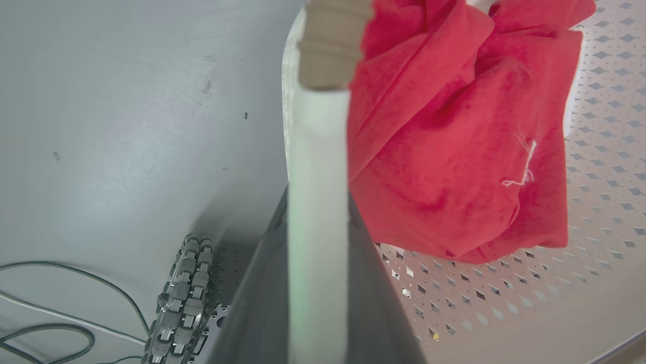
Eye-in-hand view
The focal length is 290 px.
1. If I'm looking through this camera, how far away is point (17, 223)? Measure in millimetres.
443 millimetres
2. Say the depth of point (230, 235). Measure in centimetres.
53.5 centimetres
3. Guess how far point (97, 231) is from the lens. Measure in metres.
0.477 metres
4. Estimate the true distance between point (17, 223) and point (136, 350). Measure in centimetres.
33.5 centimetres
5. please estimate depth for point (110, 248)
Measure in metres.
0.497 metres
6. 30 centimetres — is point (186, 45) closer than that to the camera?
no
